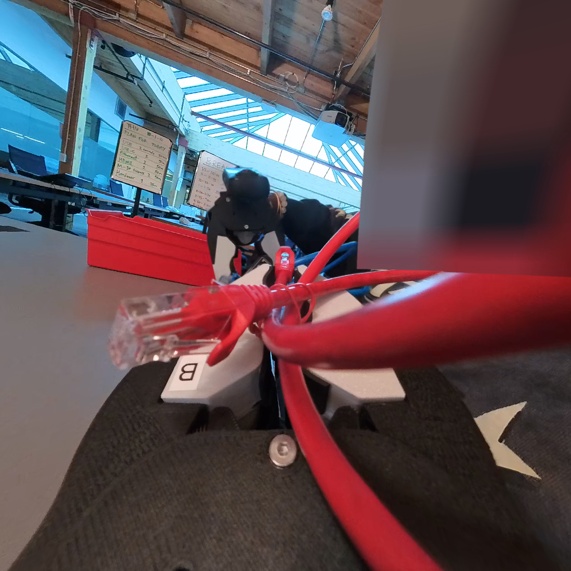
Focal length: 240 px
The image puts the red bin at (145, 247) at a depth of 45.8 centimeters.
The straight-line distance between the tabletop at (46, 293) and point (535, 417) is 46.9 centimeters.
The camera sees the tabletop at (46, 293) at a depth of 30.1 centimeters.
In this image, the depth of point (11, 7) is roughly 349.1 centimeters.
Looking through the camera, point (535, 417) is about 12.5 centimeters away.
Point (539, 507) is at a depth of 10.2 centimeters.
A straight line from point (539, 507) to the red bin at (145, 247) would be 54.4 centimeters long.
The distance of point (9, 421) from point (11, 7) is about 655.8 centimeters.
